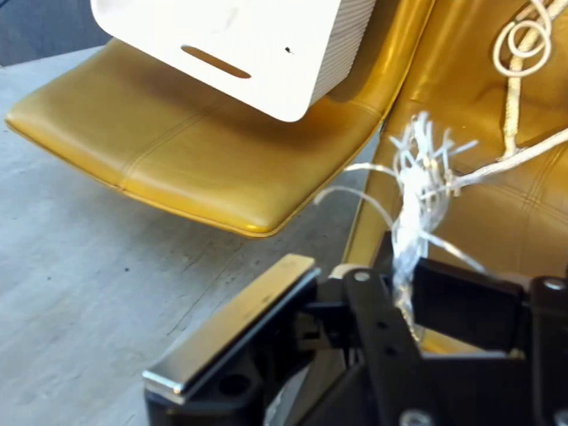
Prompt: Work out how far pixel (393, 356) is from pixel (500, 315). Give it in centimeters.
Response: 6.0

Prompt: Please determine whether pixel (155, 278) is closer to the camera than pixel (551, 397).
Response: No

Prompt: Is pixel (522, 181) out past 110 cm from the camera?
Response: No

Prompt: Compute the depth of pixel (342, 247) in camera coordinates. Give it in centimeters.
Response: 73.1

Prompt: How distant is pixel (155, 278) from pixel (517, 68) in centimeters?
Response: 51.5

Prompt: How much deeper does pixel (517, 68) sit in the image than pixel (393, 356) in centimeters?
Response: 40.0

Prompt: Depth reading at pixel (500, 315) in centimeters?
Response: 12.8

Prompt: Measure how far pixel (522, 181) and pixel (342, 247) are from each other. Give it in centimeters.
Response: 30.1

